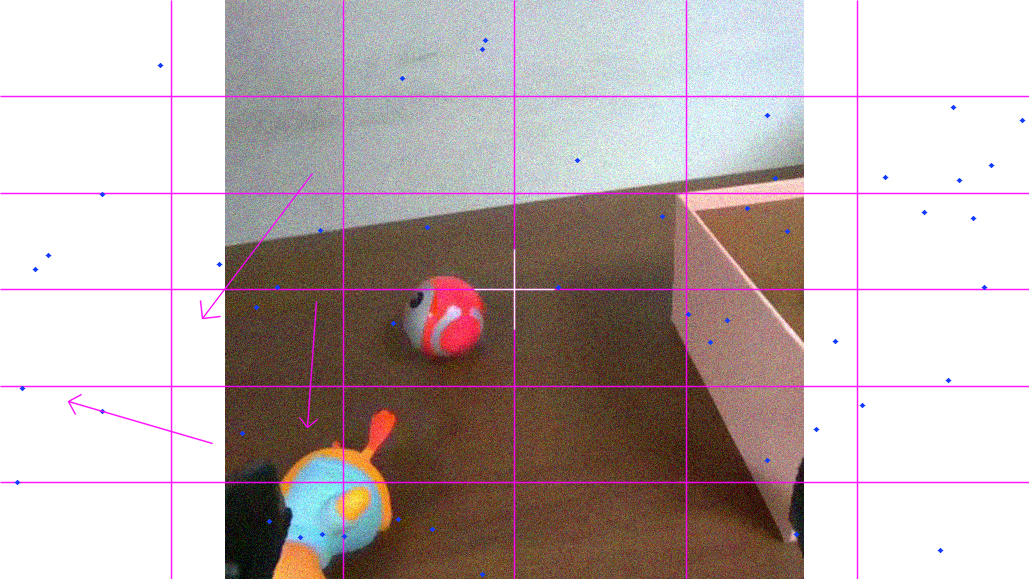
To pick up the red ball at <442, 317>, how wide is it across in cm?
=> Roughly 5.7 cm.
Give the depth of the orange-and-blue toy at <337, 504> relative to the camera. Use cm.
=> Roughly 24.6 cm.
